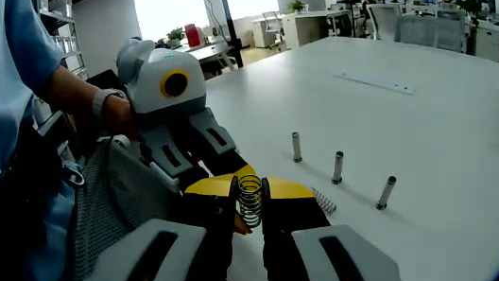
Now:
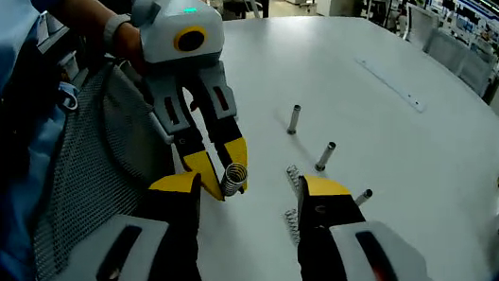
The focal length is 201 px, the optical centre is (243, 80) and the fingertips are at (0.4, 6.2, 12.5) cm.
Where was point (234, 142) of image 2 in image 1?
[241, 170]
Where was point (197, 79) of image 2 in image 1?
[190, 126]
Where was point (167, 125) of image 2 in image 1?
[169, 169]
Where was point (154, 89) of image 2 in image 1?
[150, 140]
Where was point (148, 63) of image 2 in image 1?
[140, 115]
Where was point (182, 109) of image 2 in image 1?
[181, 152]
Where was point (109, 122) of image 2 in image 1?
[118, 194]
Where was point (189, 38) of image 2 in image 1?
[173, 81]
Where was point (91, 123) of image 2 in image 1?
[101, 197]
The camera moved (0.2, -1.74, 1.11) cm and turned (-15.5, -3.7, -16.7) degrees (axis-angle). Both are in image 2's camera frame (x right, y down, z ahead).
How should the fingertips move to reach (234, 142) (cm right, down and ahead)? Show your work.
Match in image 1: (241, 170)
Lens distortion: too large to triangulate
Estimated depth ≈ 16.9 cm
Right of the camera = (x − centre x) × depth ÷ focal length = (234 − 243) × 16.9 ÷ 201 = -0.8 cm
Down from the camera = (y − centre y) × depth ÷ focal length = (142 − 80) × 16.9 ÷ 201 = 5.2 cm
From the fingertips = (right, down, depth) − fingertips = (-0.8, 5.2, 16.9) − (0.4, 6.2, 12.5) = (-1.2, -1.0, 4.4) cm
Would closing now pinch that exact spot? no
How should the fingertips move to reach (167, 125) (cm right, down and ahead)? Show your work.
Match in image 1: (169, 169)
Lens distortion: too large to triangulate
Estimated depth ≈ 15.6 cm
Right of the camera ≈ -6.3 cm
Down from the camera ≈ 3.7 cm
From the fingertips = (right, down, depth) − fingertips = (-6.3, 3.7, 15.6) − (0.4, 6.2, 12.5) = (-6.7, -2.5, 3.1) cm
Would closing now pinch that exact spot? no
